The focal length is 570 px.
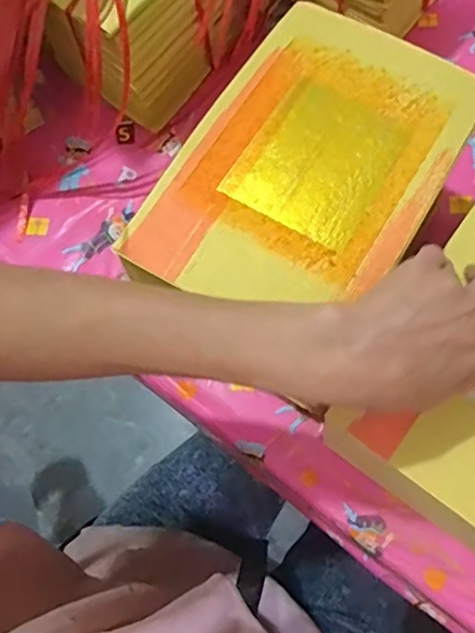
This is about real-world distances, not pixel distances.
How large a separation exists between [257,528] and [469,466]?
1.168 feet

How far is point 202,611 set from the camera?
35.6cm

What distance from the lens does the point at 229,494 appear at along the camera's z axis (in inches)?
25.24

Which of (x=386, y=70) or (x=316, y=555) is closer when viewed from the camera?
(x=386, y=70)

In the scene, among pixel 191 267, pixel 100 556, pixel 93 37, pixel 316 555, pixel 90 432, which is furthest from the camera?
pixel 90 432

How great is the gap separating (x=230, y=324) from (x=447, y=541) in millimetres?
279

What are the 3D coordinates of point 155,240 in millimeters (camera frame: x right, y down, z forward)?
(-50, -48, 368)

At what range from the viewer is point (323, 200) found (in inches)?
14.14

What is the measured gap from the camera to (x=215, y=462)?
656 mm

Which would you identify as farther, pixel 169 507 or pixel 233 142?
pixel 169 507

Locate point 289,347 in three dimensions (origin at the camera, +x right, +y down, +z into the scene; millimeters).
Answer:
(26, 15, 277)

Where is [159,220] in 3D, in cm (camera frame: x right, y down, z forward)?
(-4.8, -6.1, 37.1)

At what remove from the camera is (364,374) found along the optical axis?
27.8cm

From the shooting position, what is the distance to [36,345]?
294 millimetres

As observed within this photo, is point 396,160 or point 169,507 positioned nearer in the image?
point 396,160

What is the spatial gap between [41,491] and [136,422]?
8.93 inches

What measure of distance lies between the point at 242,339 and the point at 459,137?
210mm

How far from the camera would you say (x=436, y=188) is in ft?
1.17

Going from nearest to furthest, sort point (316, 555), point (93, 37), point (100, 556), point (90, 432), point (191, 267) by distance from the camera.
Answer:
point (191, 267) → point (93, 37) → point (100, 556) → point (316, 555) → point (90, 432)

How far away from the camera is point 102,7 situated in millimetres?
465

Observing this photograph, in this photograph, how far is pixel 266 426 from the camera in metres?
0.48

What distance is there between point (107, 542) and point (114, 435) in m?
0.78

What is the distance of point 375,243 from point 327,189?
0.156ft
